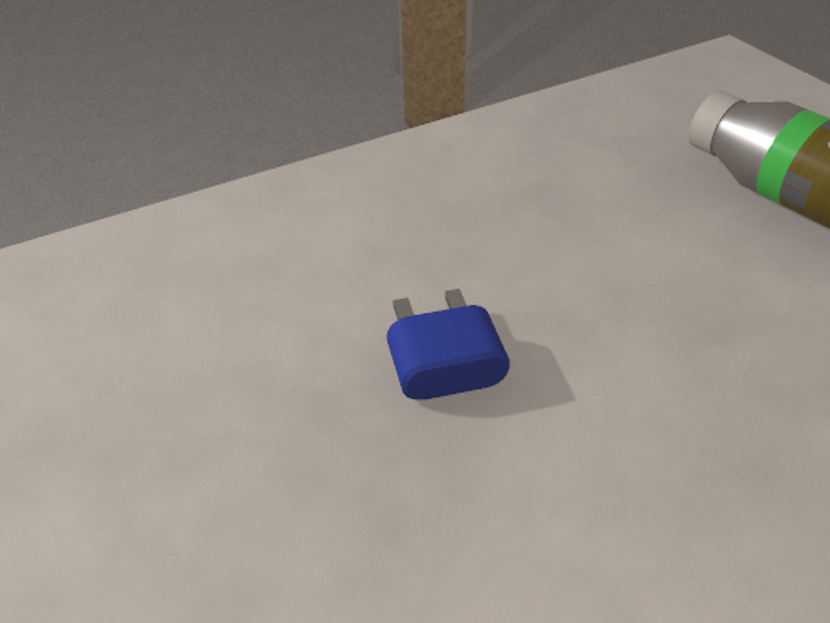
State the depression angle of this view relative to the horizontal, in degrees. 43
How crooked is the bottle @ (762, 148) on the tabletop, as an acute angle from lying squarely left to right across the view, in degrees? 51
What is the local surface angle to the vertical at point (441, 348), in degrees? 90
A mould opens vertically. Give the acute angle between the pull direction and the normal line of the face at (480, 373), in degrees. 90
